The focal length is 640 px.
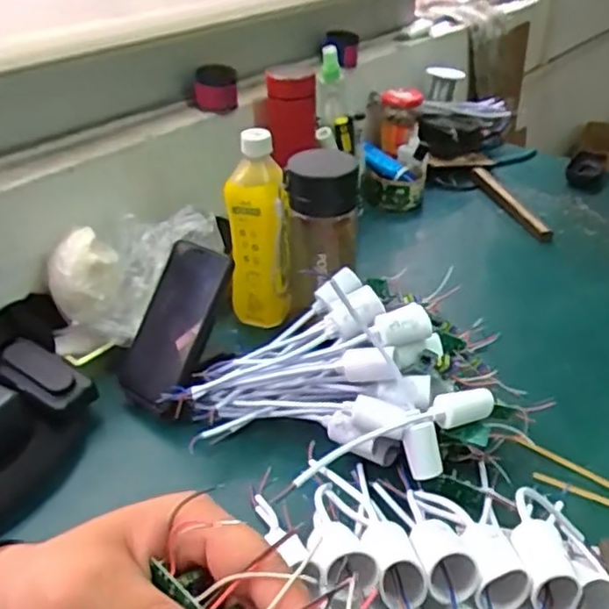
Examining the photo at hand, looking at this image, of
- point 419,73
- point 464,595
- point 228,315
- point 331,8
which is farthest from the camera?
point 419,73

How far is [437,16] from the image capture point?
4.064 ft

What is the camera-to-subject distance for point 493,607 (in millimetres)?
334

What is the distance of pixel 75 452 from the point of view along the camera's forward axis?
56.8cm

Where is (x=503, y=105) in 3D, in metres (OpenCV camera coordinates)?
(0.356, -0.356, 1.149)

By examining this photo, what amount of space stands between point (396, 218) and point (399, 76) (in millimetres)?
247

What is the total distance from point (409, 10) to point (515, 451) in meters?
0.867

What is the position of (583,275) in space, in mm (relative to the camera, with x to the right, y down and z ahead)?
(356, -38, 820)

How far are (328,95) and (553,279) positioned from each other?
377mm

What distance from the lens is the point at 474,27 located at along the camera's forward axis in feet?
3.970

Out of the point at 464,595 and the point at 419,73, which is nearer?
the point at 464,595

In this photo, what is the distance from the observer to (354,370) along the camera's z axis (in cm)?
55.4

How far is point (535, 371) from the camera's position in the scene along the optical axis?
2.197ft

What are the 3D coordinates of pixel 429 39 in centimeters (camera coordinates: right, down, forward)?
(22.2, -47.0, 113.7)

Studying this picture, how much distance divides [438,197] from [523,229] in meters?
0.161

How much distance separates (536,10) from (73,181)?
1205 mm

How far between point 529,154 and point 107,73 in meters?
0.767

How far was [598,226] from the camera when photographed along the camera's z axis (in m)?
0.945

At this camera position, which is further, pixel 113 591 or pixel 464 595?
pixel 464 595

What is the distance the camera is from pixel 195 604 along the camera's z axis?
21.2 cm

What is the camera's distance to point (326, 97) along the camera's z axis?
2.801 feet

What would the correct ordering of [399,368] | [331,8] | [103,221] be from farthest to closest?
[331,8] → [103,221] → [399,368]

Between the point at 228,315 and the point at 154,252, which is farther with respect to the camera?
the point at 228,315
